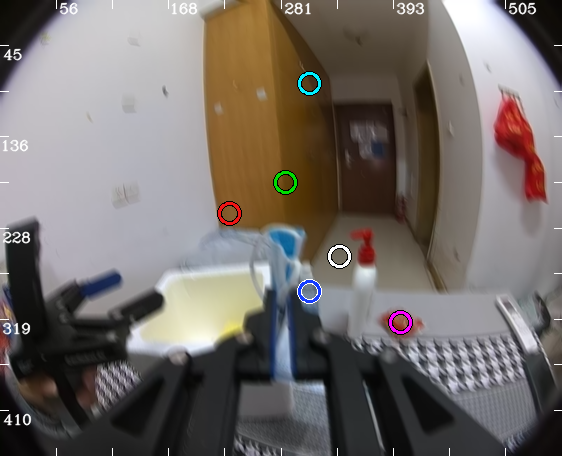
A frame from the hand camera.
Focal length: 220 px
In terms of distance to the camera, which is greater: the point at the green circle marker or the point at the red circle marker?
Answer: That would be the point at the red circle marker.
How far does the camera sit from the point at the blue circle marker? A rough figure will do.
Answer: Roughly 389 millimetres from the viewpoint.
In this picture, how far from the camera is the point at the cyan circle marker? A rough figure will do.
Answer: It's about 1848 millimetres away.
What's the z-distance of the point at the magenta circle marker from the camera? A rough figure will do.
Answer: The depth is 339 millimetres.
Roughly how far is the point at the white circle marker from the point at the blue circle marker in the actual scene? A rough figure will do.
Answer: I'd say 2020 millimetres.
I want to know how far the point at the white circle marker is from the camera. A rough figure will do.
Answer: I'd estimate 2320 millimetres.
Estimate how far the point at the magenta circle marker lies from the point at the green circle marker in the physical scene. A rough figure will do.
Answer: It's about 1228 millimetres.
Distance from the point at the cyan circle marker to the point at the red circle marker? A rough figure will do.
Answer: Best guess: 1636 millimetres.
